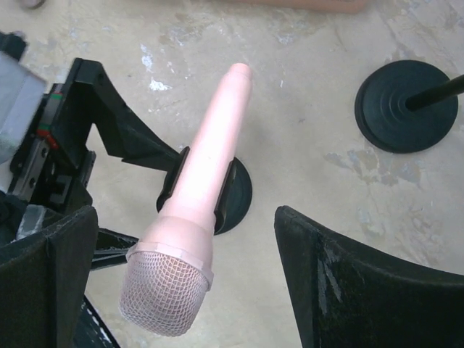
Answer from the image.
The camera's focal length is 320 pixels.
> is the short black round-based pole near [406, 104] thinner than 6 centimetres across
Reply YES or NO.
NO
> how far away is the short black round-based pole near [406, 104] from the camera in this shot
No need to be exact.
Looks like 36 centimetres.
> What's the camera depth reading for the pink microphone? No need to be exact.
About 15 centimetres.
